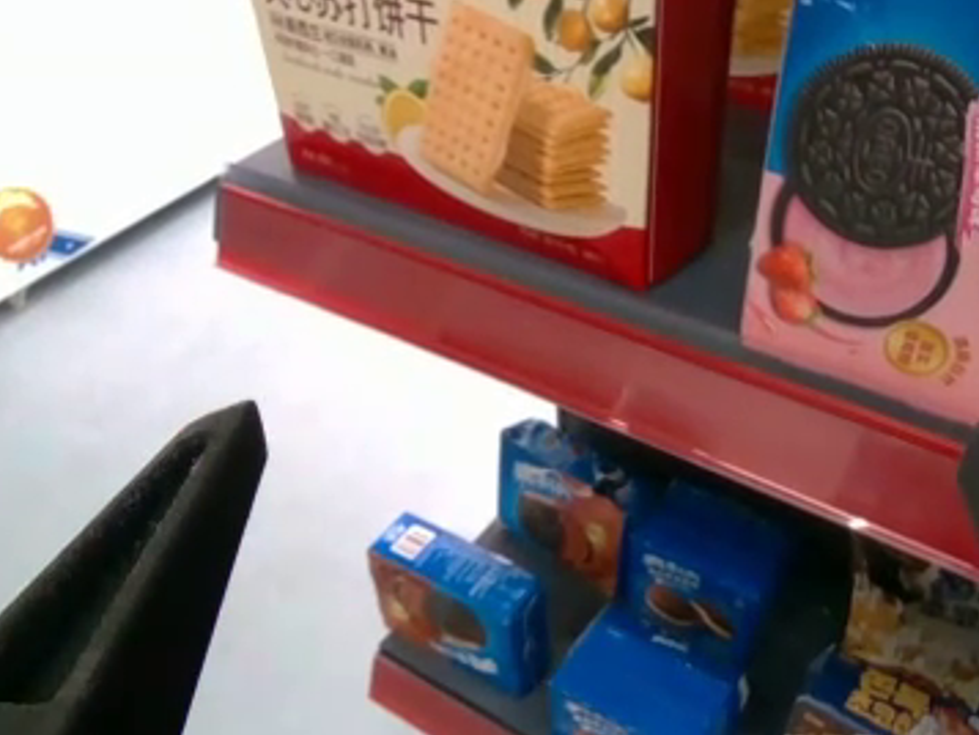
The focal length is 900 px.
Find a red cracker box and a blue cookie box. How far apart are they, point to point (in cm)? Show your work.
Red cracker box: pixel (514, 108), depth ≈ 31.3 cm
Blue cookie box: pixel (475, 577), depth ≈ 62.8 cm
Gap in the image plane ≈ 19.7 cm
Depth gap = 62.8 - 31.3 = 31.5 cm
Total distance = sqrt(gap in the image plane^2 + depth gap^2) = sqrt(19.7^2 + 31.5^2) = 37.2 cm
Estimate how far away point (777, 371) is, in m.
0.301
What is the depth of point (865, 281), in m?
0.266
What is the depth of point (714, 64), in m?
0.304
